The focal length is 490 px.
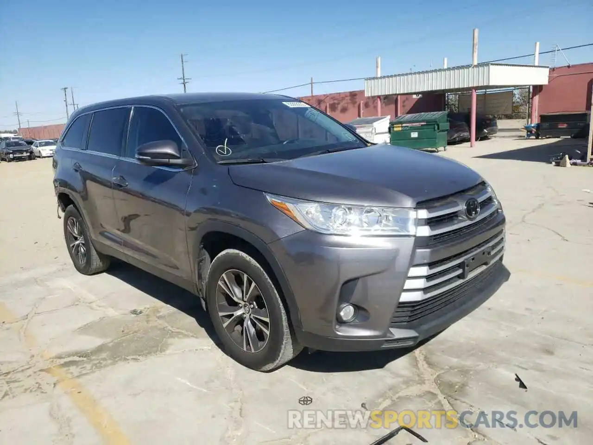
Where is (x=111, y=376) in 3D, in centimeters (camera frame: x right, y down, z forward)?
(-128, 107, 338)

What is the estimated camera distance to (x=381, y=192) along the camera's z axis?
276cm

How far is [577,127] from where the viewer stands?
18844 millimetres

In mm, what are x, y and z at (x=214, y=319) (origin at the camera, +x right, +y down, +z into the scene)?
(-583, 689, 3471)

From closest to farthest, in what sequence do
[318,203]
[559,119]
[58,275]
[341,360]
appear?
[318,203]
[341,360]
[58,275]
[559,119]

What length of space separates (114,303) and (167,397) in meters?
1.92

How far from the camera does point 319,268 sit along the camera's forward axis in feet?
8.69

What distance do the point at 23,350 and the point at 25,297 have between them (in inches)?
56.1

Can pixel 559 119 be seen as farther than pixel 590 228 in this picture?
Yes

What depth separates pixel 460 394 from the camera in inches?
116

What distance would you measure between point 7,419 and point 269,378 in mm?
1612

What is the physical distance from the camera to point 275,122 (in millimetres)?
4008

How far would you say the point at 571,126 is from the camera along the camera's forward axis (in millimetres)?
19109

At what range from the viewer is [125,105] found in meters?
4.51

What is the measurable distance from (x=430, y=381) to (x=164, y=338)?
208cm

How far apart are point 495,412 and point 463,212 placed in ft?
3.80

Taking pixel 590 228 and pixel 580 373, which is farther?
pixel 590 228

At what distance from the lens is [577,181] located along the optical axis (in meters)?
10.4

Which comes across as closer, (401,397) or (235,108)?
(401,397)

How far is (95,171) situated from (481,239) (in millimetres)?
3568

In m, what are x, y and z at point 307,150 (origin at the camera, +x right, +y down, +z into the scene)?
(0.09, -0.54, 3.68)

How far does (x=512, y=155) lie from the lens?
16.6 meters

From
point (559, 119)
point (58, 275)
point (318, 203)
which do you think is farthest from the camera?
point (559, 119)
